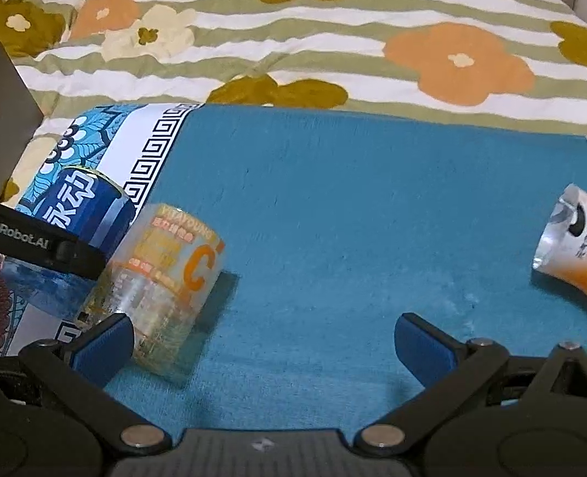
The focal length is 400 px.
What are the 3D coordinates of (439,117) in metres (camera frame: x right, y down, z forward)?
(0.233, -0.188, 0.597)

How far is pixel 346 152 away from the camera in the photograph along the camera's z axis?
0.311 metres

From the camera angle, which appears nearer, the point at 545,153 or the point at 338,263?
the point at 338,263

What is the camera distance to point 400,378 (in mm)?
212

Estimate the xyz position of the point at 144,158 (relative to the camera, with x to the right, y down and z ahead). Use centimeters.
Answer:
(-12.5, -6.7, 32.4)

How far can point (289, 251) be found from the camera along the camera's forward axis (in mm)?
264

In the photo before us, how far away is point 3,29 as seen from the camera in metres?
0.811

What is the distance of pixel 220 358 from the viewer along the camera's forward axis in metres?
0.226

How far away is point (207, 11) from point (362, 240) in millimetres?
855

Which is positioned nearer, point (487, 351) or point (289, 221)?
point (487, 351)

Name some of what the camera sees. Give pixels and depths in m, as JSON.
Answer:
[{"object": "blue cup", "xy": [80, 218], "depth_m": 0.220}, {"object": "floral striped bedspread", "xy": [309, 32], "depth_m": 0.756}, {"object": "orange-labelled cup", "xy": [166, 288], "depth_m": 0.195}]

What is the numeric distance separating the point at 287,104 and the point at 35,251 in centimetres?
54.4

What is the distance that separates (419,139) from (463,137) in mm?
41

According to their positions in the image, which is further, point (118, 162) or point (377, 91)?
point (377, 91)

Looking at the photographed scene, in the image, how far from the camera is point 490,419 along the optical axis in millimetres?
59

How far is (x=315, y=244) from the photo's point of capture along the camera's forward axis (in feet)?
0.871

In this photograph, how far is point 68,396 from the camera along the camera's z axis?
2.53 inches

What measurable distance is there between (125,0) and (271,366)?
3.726ft
